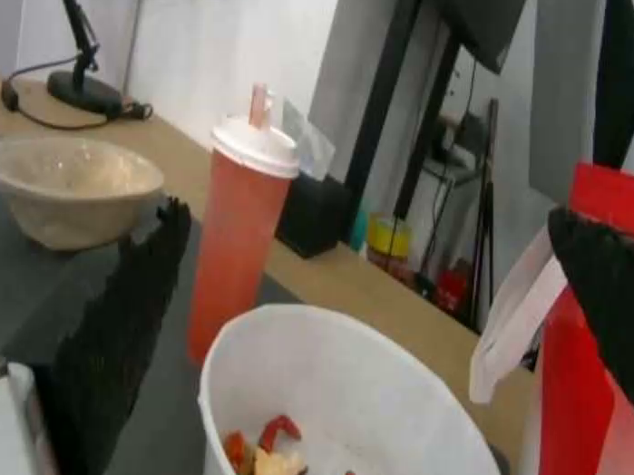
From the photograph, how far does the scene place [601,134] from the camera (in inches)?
59.29

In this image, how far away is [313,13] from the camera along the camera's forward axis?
887 mm

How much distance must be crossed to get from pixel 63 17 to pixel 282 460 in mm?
1199

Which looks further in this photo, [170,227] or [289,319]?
[289,319]

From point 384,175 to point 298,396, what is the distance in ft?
3.44

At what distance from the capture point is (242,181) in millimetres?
398

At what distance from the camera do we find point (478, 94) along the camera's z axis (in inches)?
106.57

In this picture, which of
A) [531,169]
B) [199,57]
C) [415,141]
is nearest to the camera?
[199,57]

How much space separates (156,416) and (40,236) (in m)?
0.21

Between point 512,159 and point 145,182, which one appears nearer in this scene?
point 145,182

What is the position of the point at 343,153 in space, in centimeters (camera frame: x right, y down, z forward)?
(6.6, -15.9, 109.8)

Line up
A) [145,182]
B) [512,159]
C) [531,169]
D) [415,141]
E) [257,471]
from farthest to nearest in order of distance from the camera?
[512,159]
[531,169]
[415,141]
[145,182]
[257,471]

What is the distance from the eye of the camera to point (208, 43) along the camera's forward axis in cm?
102.4

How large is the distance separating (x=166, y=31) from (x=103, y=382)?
112.1 cm

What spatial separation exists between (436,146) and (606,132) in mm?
669

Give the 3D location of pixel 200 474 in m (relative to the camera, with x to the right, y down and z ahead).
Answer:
(-0.102, 0.156, 0.397)

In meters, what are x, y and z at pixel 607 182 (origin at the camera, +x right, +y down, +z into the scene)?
(0.141, -0.020, 0.206)

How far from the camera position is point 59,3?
3.920 feet

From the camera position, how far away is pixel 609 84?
1.45 meters

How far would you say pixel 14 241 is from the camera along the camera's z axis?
53.7cm

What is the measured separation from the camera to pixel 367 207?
131.1 centimetres

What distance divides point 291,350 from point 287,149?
5.58 inches

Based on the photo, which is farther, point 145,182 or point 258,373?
point 145,182
